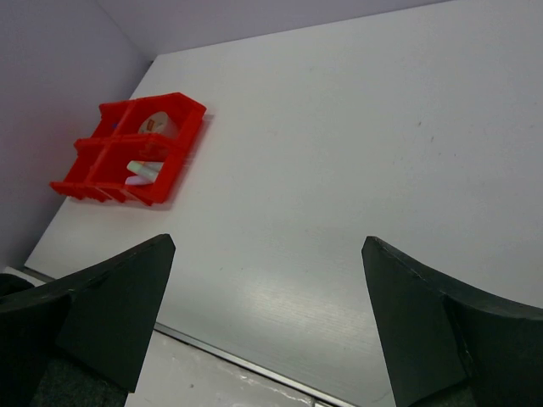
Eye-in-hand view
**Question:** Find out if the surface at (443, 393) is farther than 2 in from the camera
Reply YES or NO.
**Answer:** YES

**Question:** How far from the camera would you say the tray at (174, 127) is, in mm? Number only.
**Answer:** 747

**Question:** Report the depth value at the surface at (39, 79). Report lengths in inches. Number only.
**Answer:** 32.0

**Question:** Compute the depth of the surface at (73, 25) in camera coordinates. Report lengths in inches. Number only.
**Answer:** 34.3

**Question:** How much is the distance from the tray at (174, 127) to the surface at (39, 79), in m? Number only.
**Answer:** 0.386

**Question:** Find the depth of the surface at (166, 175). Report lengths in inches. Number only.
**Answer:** 26.0

